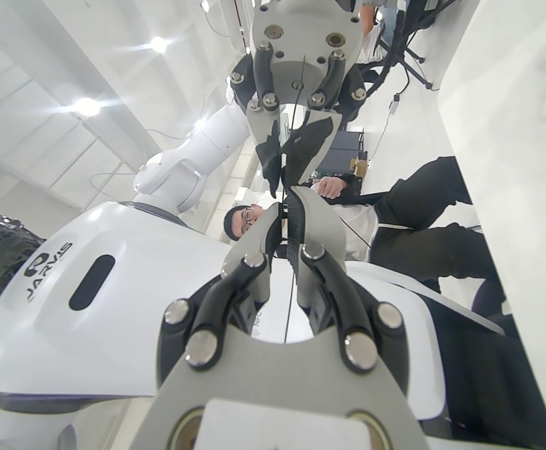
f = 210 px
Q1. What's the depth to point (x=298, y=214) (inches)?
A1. Depth: 4.3 in.

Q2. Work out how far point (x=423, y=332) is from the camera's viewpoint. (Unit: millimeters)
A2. 276 mm from the camera.

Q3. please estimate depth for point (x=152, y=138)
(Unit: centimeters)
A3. Looks like 416.7 cm.

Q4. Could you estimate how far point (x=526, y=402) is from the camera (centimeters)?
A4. The depth is 38.8 cm.

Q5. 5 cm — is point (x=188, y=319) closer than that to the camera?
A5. no

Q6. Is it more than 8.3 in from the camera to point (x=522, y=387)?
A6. yes

